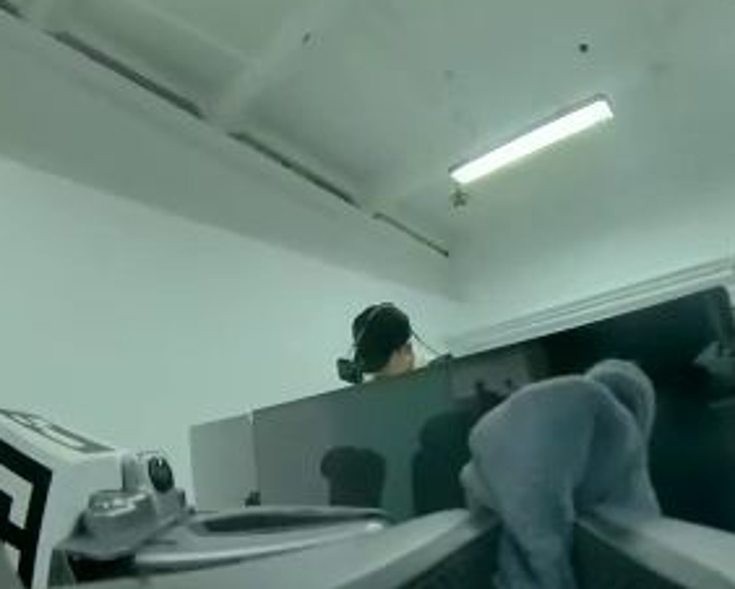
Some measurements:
How far is the cloth near column 551, row 449 from where the picture was taken? about 0.3 feet
Find the real distance, not the image one, between the cloth near column 551, row 449 and the spot at column 295, row 152. about 12.1 feet
Figure out whether the spot at column 293, row 574 or the spot at column 540, row 131 is nearer the camera. the spot at column 293, row 574
please estimate depth for the spot at column 415, row 121 about 9.9 feet
In this image, is the spot at column 334, row 246 over 7 feet away from the camera? (Y/N) Y
From where this photo was taken, how far away is the spot at column 710, row 235? about 7.4 feet
Of the spot at column 691, row 501 and the spot at column 295, row 152, which sits deeper in the scene? the spot at column 295, row 152
